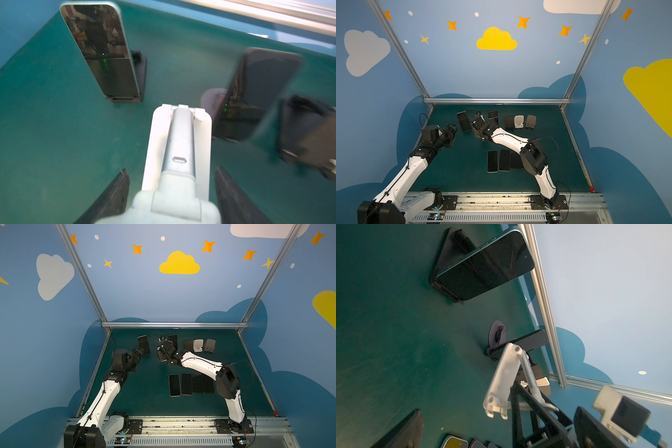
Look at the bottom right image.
Align with the dark phone at column 487, row 268: left or right?
left

How much approach distance remains between the fingertips and the empty white folding stand at column 502, row 377? (in cm) Number only.
12.5

how do i move the hand so it points straight at the black wedge phone stand at column 450, row 248, left/right and up/down
(in cm)
left: 8.4, up: 8.4

Looking down the gripper's axis, how far ahead of the tips is the black wedge phone stand at column 450, row 248? (in cm) Number only.
23.8

Robot, how far forward along the approach axis is the dark phone at column 487, row 268 from your fingertips? (in cm) Number only.
17.1

